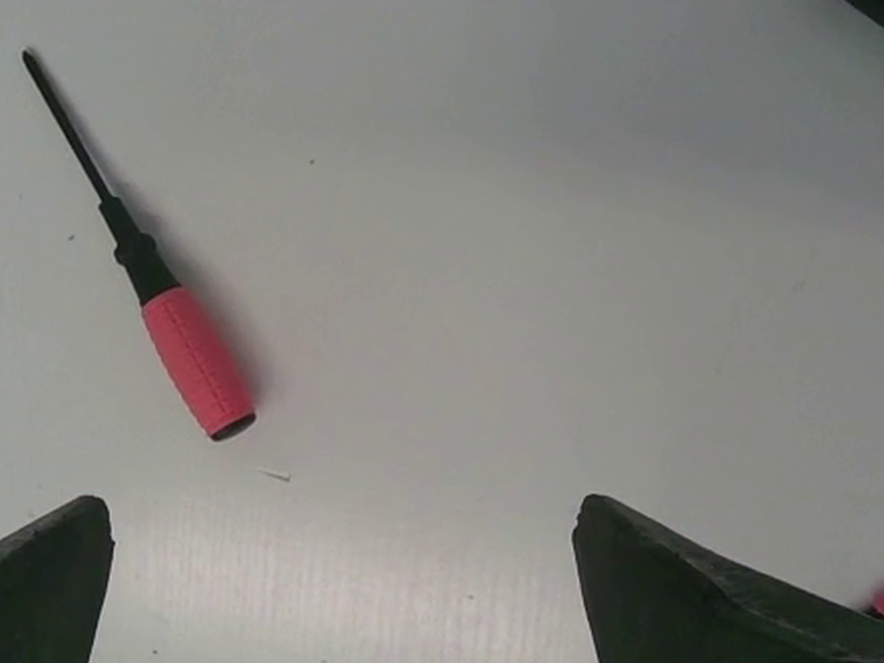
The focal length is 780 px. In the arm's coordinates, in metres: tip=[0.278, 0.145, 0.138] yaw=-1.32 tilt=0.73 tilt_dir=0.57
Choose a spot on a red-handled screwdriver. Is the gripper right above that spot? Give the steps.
Red-handled screwdriver: at (156, 283)
Spot straight below the gripper: (443, 395)
Error right in the picture ≈ -0.103 m
Error up in the picture ≈ 0.039 m
Picture right, in the arm's axes = (cos(yaw), sin(yaw)) = (cos(-1.32), sin(-1.32)) = (0.248, -0.969)
Picture up, in the arm's axes = (-sin(yaw), cos(yaw)) = (0.969, 0.248)
Move = error right · picture right + error up · picture up = -0.103 · (0.248, -0.969) + 0.039 · (0.969, 0.248) = (0.012, 0.109) m
Goal = tip + move = (0.278, 0.145) + (0.012, 0.109) = (0.290, 0.254) m
Length of the move = √(0.012² + 0.109²) = 0.110 m
Lined up (within 0.02 m)? 0.110 ≥ 0.02, so no
